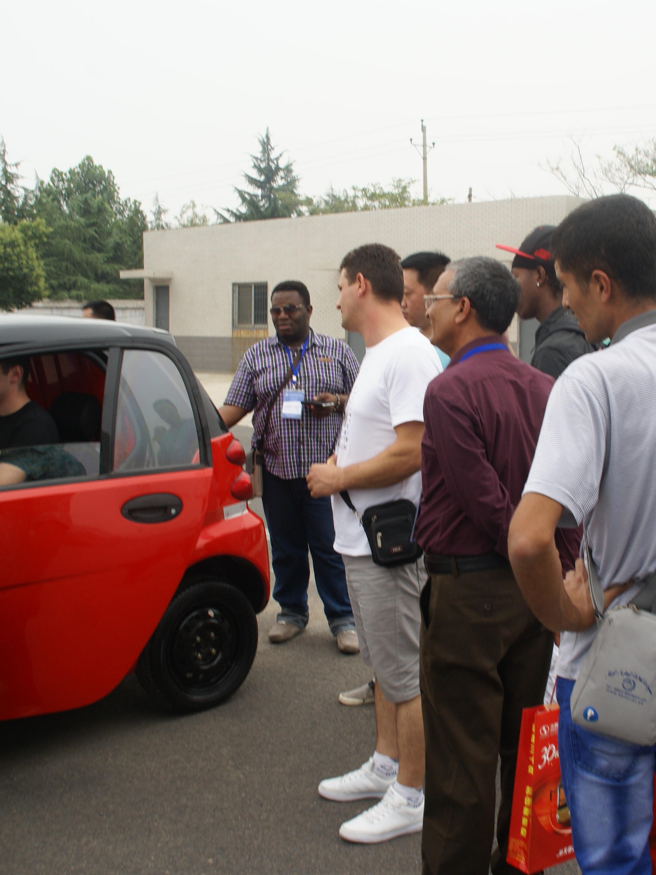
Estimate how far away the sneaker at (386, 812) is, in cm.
287.3
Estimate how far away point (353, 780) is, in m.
3.040
